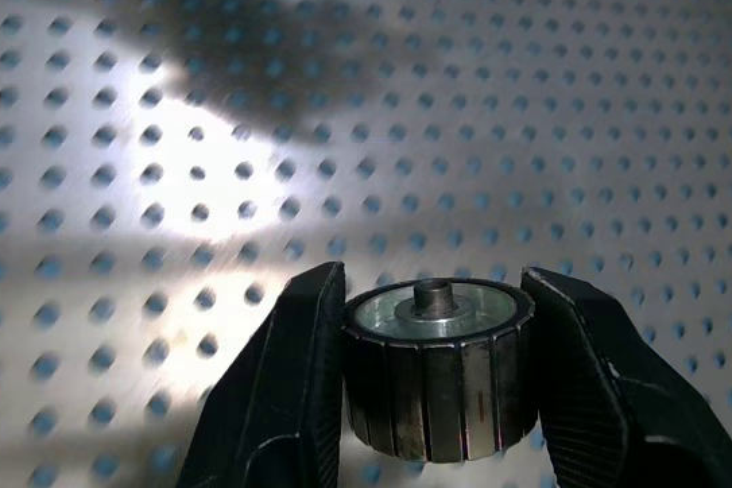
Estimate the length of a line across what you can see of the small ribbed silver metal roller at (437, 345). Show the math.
True span: about 2.9 cm
Edges: (437, 278), (439, 462)
Span in the image = sqrt((439 - 437)^2 + (462 - 278)^2) = 184 px
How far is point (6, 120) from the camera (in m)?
0.170
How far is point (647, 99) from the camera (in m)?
0.256
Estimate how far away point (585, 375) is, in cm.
6.9
